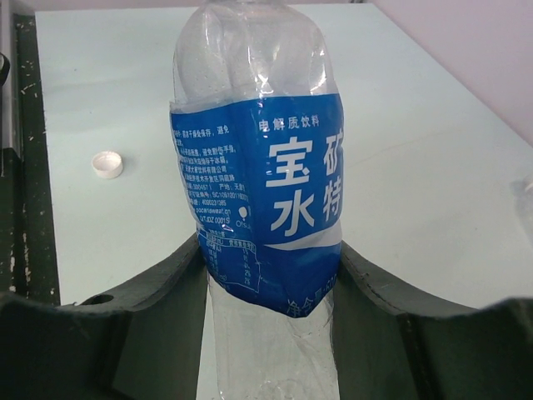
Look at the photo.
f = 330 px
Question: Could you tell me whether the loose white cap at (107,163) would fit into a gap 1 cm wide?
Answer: nope

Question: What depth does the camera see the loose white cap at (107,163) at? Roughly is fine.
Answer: ~37 cm

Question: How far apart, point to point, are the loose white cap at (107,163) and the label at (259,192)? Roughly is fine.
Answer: ~34 cm

